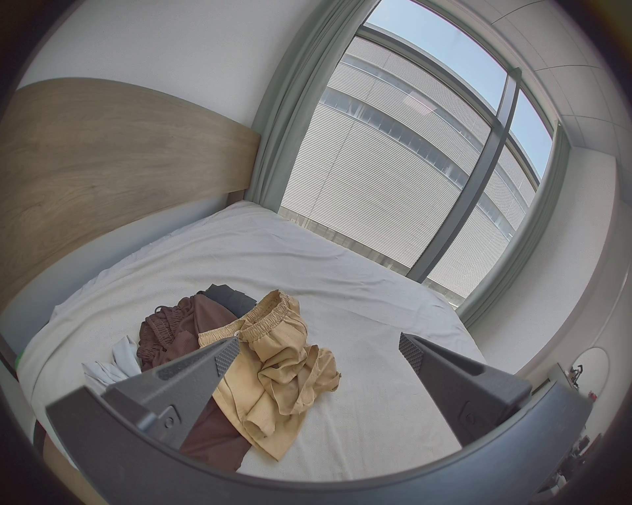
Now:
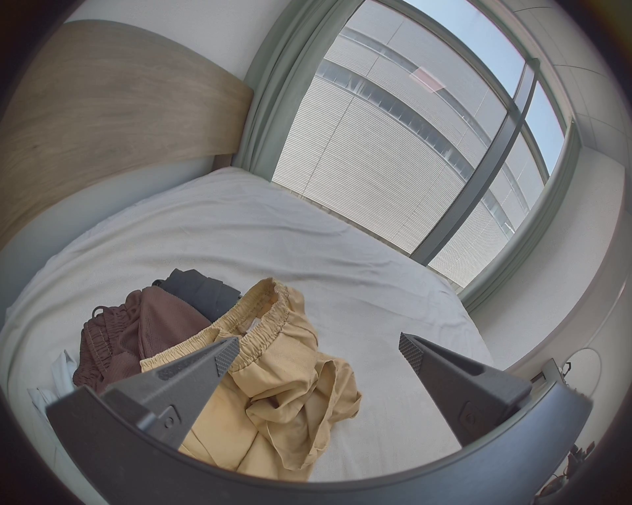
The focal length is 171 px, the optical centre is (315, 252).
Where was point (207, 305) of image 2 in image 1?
[235, 307]
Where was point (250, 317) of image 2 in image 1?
[263, 315]
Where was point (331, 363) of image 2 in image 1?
[316, 346]
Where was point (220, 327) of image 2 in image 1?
[245, 319]
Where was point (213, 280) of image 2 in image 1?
[238, 292]
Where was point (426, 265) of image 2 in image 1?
[423, 279]
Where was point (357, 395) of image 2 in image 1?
[337, 374]
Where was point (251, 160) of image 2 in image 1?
[260, 193]
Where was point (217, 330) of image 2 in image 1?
[243, 321]
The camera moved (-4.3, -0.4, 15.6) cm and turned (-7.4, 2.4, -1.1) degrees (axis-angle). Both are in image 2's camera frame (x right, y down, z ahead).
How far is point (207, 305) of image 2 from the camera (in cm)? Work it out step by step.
Same point in image 1: (235, 307)
Lens distortion: too large to triangulate
Depth by eye ≈ 24.4 cm
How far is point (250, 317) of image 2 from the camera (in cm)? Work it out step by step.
Same point in image 1: (263, 315)
Lens distortion: small
Without the rotation = (263, 315) rotated by (7.4, -2.4, 1.1) degrees = (256, 291)
Disparity in y = 291 − 317 = -26 px
Pixels from centre = 291 − 252 = 39 px
Depth = (focal length × move down − pixels from centre × move ahead) / disparity = (171 × (-0.4) − 39 × 15.6) / (-26) = (-68.4 − 608.4) / (-26) = -676.8 / (-26) = 26.0 cm
